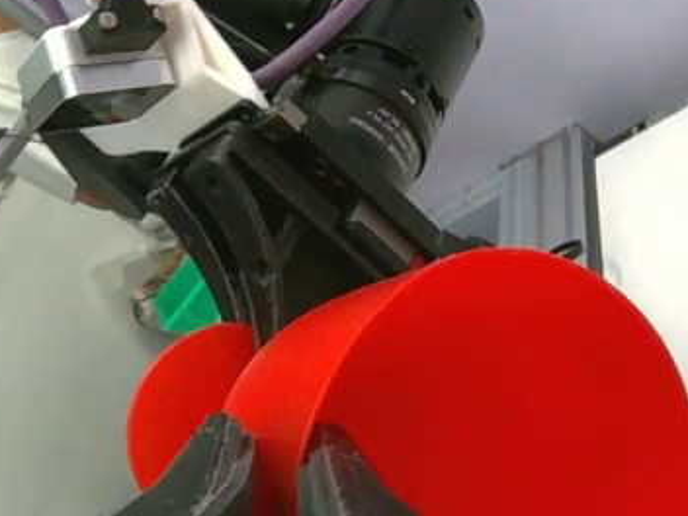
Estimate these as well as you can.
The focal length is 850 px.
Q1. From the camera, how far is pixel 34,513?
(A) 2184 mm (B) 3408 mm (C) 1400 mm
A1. A

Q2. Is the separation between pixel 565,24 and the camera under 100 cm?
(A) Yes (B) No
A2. A

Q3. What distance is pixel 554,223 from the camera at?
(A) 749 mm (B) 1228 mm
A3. A

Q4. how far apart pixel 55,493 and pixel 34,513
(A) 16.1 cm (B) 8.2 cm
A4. B

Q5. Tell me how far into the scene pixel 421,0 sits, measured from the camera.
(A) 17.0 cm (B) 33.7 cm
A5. B

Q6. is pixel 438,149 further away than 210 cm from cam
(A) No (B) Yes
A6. A

